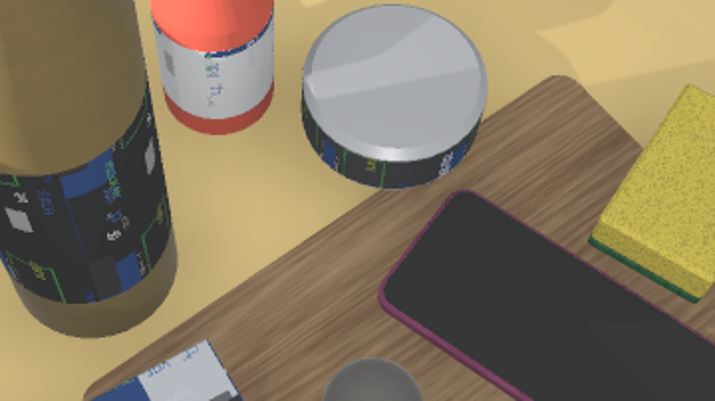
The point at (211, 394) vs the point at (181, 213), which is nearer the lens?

point at (211, 394)

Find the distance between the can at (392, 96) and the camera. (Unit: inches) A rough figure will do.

22

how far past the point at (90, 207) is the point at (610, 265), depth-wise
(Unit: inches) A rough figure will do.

5

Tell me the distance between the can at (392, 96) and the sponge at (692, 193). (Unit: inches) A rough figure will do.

5

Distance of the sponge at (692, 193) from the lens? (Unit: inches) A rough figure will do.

22

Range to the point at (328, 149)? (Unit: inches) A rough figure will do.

22

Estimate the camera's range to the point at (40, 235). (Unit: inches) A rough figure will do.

18

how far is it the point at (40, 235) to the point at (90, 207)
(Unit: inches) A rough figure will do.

1

